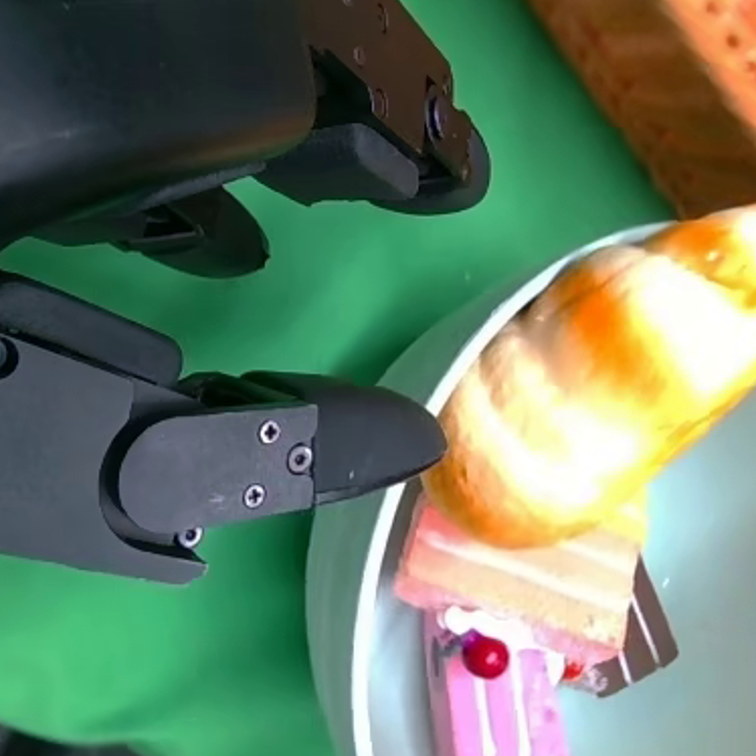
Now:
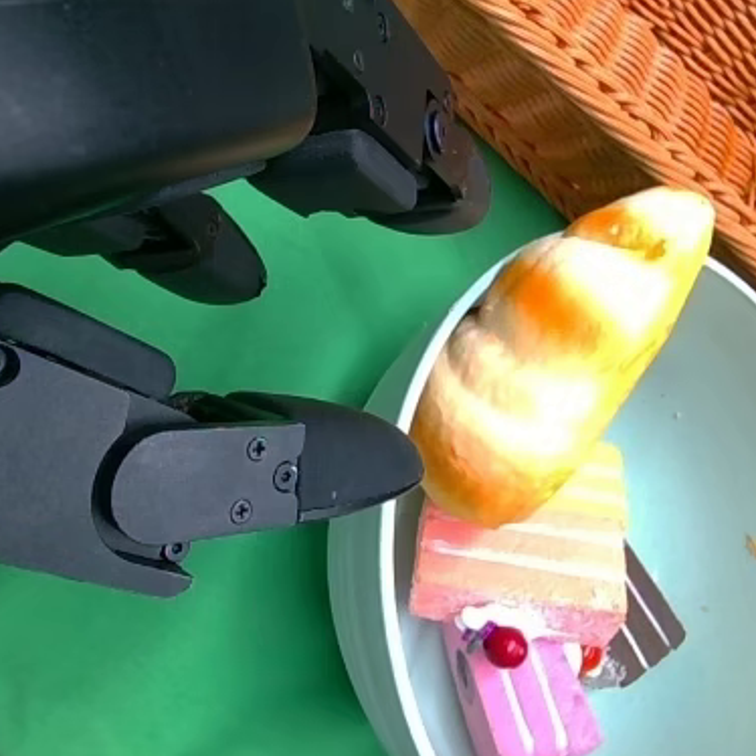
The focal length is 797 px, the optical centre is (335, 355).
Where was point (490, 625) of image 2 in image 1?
[473, 633]
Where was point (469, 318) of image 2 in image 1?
[516, 320]
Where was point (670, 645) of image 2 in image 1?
[659, 663]
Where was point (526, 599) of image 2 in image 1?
[517, 614]
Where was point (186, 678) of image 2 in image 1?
[146, 624]
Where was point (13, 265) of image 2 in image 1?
hidden
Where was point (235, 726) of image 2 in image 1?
[190, 677]
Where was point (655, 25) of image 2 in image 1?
out of view
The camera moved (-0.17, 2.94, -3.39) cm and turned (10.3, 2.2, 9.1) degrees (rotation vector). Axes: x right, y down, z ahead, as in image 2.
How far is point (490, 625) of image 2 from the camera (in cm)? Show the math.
Same point in image 1: (473, 633)
Lens distortion: small
Corrected for the turn = (473, 633) rotated by (-10.3, -2.2, -9.1) degrees = (509, 777)
Parallax in y = 777 - 625 = 152 px
Pixels from centre = 777 - 355 = 422 px
Depth = (focal length * move down - pixels from centre * move ahead) / parallax = (797 * 2.94 - 422 * (-3.39)) / 152 = (2343.18 - (-1430.58)) / 152 = 3773.76 / 152 = 24.8 cm
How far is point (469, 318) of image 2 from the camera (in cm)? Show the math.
Same point in image 1: (516, 320)
Lens distortion: small
Corrected for the turn = (516, 320) rotated by (-10.3, -2.2, -9.1) degrees = (489, 437)
Parallax in y = 437 - 318 = 119 px
Pixels from centre = 437 - 355 = 82 px
Depth = (focal length * move down - pixels from centre * move ahead) / parallax = (797 * 2.94 - 82 * (-3.39)) / 119 = (2343.18 - (-277.98)) / 119 = 2621.16 / 119 = 22.0 cm
